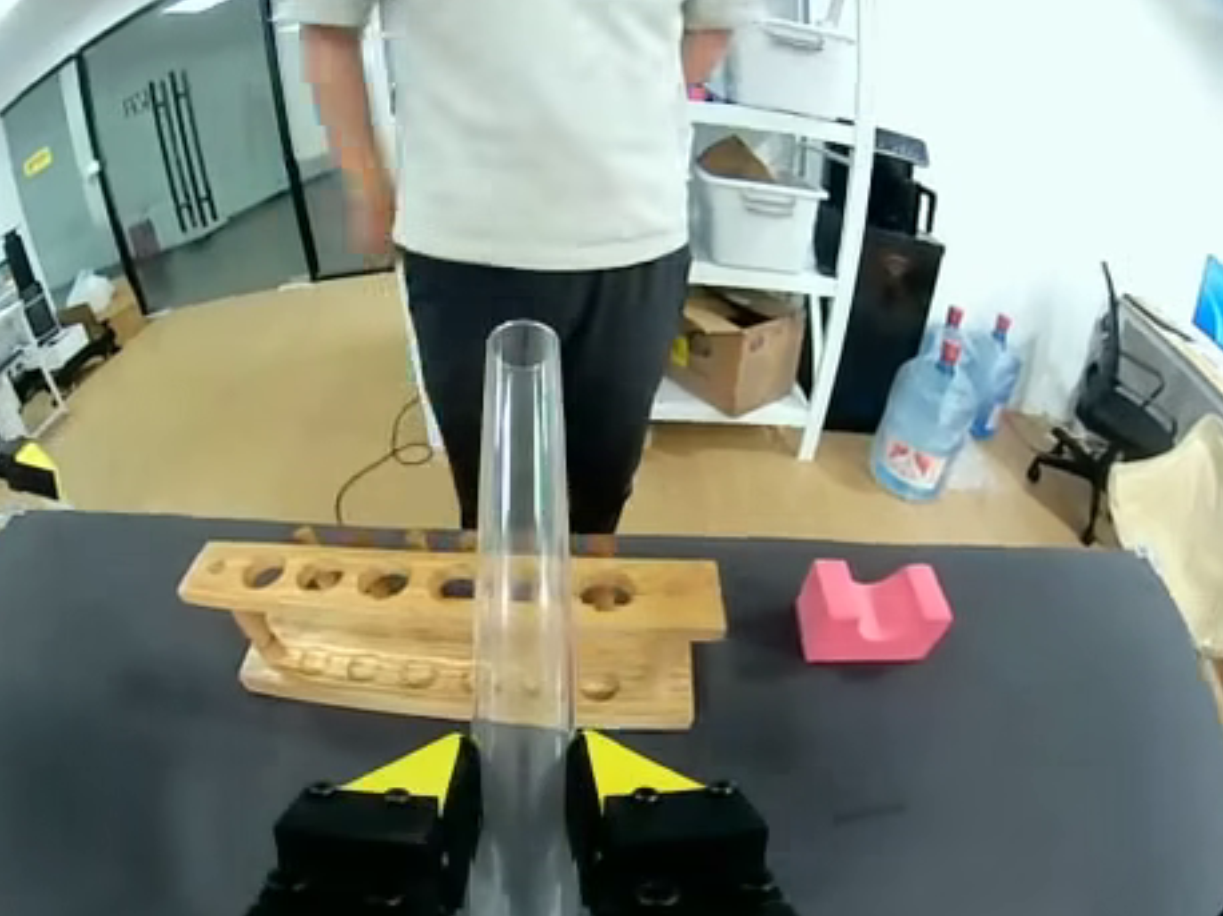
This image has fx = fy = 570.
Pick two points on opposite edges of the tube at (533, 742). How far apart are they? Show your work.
True size ≈ 1.9 cm
Endpoints: (476, 742), (570, 742)
Size in the image = 570 - 476 = 94 px
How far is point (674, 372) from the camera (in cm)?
155.1
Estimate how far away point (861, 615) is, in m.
0.259
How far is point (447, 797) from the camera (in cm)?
8.6
